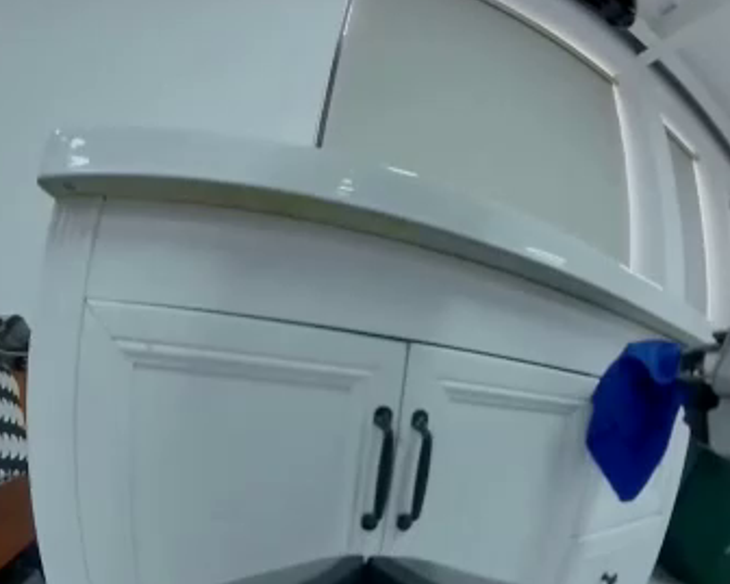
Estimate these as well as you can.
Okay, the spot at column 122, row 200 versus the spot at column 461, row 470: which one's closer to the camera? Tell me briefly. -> Going with the spot at column 122, row 200.
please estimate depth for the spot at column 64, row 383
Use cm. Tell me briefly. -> Looks like 21.0 cm.
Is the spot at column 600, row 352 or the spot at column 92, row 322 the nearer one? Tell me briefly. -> Looks like the spot at column 92, row 322.
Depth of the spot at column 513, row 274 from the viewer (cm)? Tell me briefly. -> 35.6 cm from the camera.
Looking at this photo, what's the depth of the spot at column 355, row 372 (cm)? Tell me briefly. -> 28.7 cm from the camera.
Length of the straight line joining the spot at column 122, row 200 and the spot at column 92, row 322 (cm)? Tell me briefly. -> Estimated: 10.8 cm.
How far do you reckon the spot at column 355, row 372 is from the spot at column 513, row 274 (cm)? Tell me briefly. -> About 20.8 cm, straight-line.
